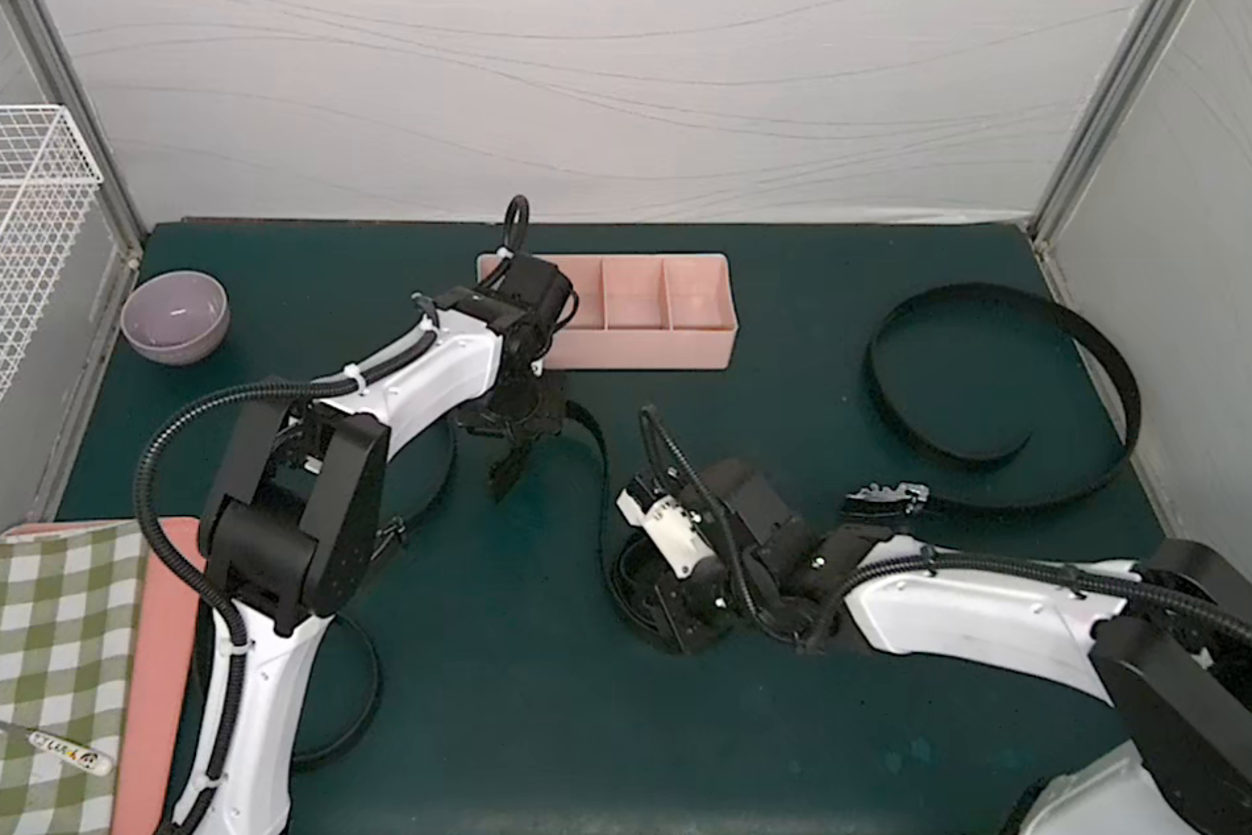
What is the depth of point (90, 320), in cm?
118.7
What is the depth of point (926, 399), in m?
1.084
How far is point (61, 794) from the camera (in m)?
0.806
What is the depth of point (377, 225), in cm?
124.4
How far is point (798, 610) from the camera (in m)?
0.659
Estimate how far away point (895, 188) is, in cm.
123.5
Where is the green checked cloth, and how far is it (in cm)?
(54, 626), 89.5 cm
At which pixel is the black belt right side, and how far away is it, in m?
(897, 498), 0.956 m
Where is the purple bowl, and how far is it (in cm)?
(175, 315), 110.2 cm
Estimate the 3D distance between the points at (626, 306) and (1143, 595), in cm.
71.3
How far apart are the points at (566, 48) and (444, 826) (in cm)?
78.0
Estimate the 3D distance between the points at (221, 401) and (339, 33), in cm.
63.0
